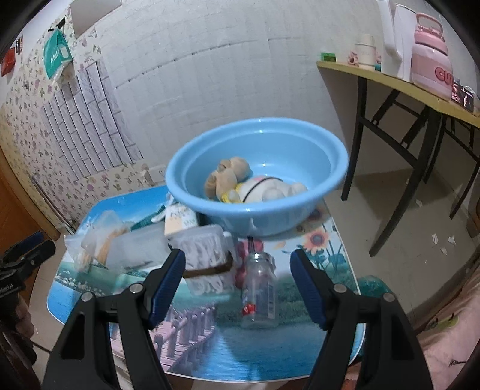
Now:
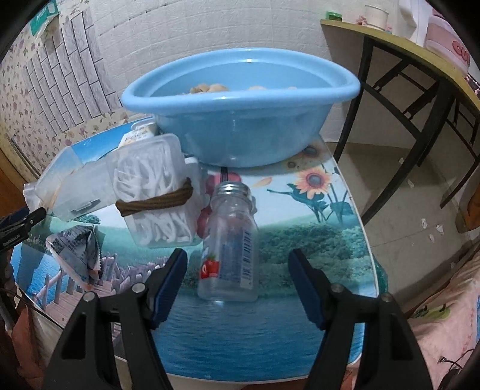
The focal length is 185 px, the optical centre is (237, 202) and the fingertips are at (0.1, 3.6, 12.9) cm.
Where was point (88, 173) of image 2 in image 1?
[138, 238]
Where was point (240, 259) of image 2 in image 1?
[267, 302]
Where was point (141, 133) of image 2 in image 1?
[184, 210]
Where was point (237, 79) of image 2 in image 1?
[253, 149]
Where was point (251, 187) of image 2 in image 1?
[271, 252]
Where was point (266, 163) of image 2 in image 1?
[281, 231]
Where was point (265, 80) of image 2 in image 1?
[277, 149]
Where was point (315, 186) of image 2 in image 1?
[317, 244]
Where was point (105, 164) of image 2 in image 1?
[154, 233]
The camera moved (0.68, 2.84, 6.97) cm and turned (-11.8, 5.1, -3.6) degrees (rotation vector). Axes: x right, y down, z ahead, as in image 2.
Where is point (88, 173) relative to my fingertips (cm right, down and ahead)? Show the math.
In image 1: (138, 238)
Lens distortion: too large to triangulate
Depth by eye ~ 16.6 cm
Right of the camera ~ -17.9 cm
Down from the camera ~ -3.5 cm
Offset = (right, down, depth) - fingertips = (-17.9, -3.5, 16.6) - (0.1, 3.6, 12.9) = (-18.0, -7.1, 3.7) cm
Between the fingers? no
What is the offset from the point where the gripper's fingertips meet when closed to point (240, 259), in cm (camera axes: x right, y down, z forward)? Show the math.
In image 1: (267, 302)
Lens distortion: too large to triangulate
Depth by eye ~ 9.9 cm
Right of the camera = (x - centre x) * depth / focal length = (240 - 237) * 9.9 / 185 = 0.2 cm
Down from the camera = (y - centre y) * depth / focal length = (259 - 202) * 9.9 / 185 = 3.1 cm
Offset = (right, down, depth) - fingertips = (0.2, 3.1, 9.9) - (0.1, 3.6, 12.9) = (0.1, -0.5, -3.0) cm
Between the fingers? maybe
